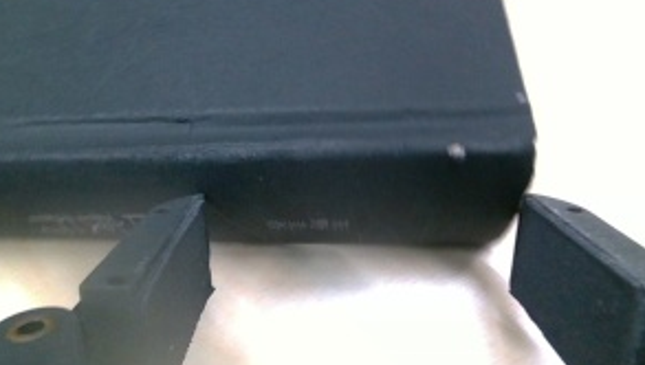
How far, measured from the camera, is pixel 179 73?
101 mm

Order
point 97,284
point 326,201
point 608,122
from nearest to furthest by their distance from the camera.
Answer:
point 97,284 < point 326,201 < point 608,122

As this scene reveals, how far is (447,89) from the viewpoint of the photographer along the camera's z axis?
0.094m

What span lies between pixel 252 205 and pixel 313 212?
22 mm

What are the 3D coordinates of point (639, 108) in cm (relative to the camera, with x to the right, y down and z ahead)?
(9.2, -2.1, 13.9)

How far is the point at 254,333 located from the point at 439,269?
4.9cm

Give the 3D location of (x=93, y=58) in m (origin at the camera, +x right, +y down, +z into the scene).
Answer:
(-0.052, -0.028, 0.108)

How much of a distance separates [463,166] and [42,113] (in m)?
0.085

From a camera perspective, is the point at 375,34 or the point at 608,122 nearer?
the point at 375,34

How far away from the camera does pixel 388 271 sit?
121mm

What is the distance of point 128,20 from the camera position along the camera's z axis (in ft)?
0.403

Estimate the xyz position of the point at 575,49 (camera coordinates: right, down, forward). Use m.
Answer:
(0.080, -0.042, 0.152)

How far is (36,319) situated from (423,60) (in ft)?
0.264

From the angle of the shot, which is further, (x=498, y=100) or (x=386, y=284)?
(x=386, y=284)

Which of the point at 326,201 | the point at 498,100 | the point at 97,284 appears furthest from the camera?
the point at 326,201

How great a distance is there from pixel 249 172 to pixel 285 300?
43mm

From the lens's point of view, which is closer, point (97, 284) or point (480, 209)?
point (97, 284)

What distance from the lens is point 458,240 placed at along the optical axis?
119 mm

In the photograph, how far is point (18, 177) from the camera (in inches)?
3.74

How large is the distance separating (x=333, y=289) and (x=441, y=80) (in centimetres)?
5.7

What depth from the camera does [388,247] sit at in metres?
0.124

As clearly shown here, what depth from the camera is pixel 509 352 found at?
4.31 inches

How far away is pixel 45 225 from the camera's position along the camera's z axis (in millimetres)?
121
